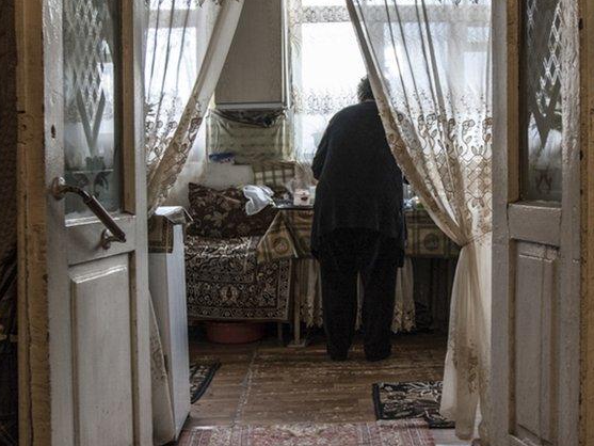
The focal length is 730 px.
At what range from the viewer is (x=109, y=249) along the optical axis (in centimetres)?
236

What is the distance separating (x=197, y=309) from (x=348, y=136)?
64.3 inches

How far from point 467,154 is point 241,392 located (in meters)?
1.81

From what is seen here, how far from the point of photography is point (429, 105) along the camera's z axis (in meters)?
3.04

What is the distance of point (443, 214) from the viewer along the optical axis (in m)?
3.02

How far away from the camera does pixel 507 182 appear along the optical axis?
247 cm

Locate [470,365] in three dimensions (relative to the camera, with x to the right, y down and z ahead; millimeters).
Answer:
(722, 591, 2976)

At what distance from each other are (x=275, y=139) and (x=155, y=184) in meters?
2.79

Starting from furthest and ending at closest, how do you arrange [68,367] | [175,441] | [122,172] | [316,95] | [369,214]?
[316,95], [369,214], [175,441], [122,172], [68,367]

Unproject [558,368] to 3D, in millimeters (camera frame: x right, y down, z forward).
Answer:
(804, 448, 2185)

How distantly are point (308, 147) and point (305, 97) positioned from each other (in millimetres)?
388

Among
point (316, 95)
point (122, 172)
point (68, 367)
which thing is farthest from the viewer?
point (316, 95)

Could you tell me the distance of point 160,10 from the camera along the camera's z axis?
3078 millimetres

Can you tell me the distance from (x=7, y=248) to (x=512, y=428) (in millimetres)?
1762

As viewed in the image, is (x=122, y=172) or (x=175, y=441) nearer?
(x=122, y=172)

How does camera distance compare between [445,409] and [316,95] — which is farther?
[316,95]

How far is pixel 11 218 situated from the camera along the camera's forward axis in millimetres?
2382

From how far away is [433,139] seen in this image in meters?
3.02

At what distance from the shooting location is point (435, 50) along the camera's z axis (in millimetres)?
3010

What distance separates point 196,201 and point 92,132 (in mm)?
3016

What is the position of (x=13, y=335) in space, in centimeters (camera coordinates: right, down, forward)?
(-86, 34, 230)

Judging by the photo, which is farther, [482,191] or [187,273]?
[187,273]

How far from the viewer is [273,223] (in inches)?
186
